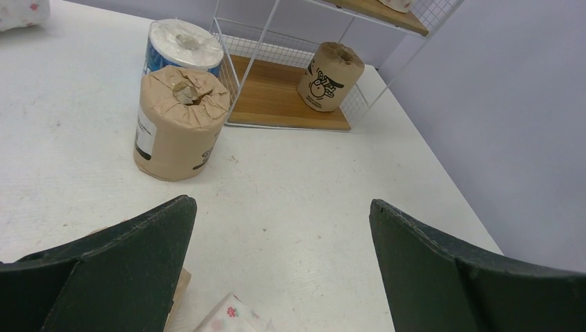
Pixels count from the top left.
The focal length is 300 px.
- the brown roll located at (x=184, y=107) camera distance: 34.7 cm
